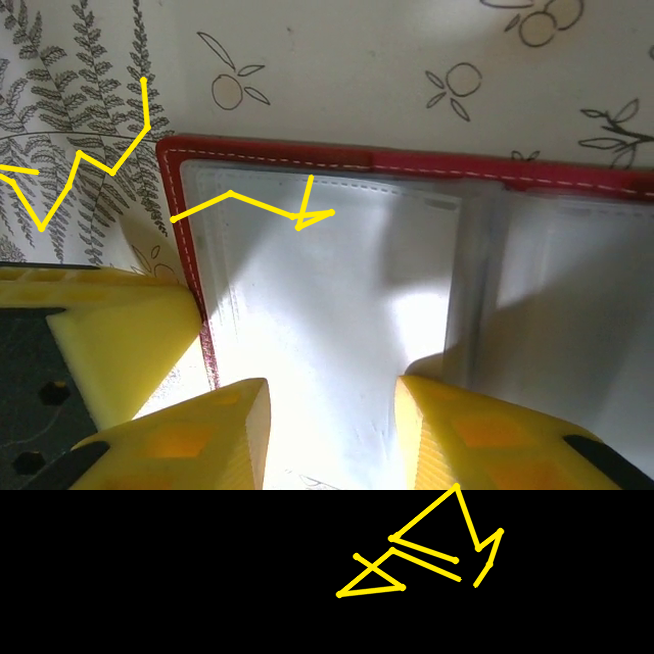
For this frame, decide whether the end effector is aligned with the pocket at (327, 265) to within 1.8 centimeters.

No.

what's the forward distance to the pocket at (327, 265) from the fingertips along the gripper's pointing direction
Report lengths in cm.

1.2

